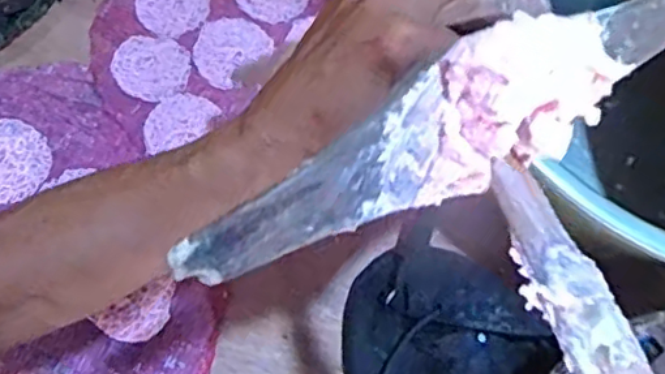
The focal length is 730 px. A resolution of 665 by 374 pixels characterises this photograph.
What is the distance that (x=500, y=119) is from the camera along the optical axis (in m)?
0.298

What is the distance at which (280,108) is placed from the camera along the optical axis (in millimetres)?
347

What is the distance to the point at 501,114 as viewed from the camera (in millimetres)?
298

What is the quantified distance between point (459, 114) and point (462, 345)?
32.8cm

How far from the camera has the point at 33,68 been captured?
2.096 ft

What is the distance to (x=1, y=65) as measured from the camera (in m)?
0.631

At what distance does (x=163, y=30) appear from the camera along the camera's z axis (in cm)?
67.5

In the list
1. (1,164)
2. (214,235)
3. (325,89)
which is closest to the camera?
(214,235)

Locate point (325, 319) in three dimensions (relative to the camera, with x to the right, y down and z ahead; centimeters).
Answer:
(-0.9, 10.6, 61.3)

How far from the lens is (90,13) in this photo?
668mm

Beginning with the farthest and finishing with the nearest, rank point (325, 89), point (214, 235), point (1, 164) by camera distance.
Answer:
point (1, 164) > point (325, 89) > point (214, 235)

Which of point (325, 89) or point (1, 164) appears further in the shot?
point (1, 164)

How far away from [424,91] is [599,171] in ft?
1.505

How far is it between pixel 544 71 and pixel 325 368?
37.2 cm

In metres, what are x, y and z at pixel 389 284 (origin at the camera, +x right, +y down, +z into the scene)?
(0.043, 0.077, 0.614)

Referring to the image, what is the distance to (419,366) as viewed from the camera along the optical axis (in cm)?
59.2

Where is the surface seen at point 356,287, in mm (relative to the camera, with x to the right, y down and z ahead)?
(17, 81, 620)

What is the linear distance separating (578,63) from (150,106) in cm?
43.9

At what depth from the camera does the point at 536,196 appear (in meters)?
0.320

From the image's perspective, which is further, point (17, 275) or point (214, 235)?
point (17, 275)

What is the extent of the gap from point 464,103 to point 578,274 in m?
0.078

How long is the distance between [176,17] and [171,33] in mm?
19
